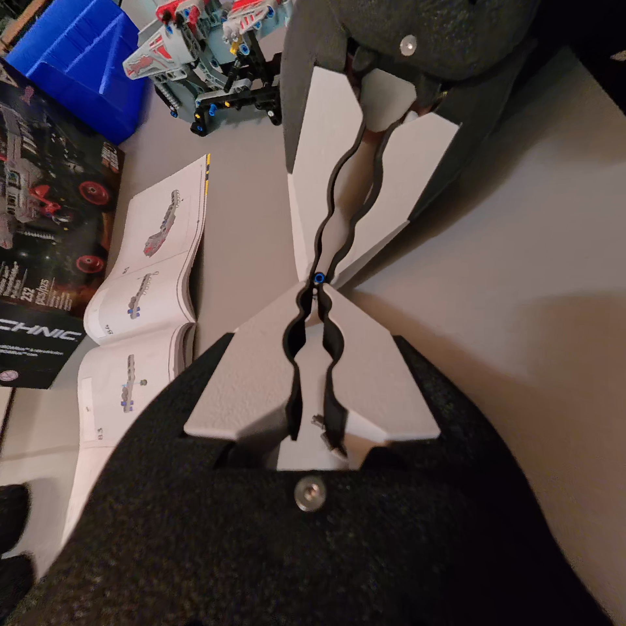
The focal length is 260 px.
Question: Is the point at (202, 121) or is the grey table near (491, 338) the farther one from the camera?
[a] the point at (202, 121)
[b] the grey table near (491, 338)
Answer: [a] the point at (202, 121)

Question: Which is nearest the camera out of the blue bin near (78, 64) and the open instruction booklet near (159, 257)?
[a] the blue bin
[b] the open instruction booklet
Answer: [b] the open instruction booklet

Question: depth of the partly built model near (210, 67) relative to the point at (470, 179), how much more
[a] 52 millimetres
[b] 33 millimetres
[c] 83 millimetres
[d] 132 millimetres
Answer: [c] 83 millimetres

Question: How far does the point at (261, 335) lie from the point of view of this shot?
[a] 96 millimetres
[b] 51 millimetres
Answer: [a] 96 millimetres

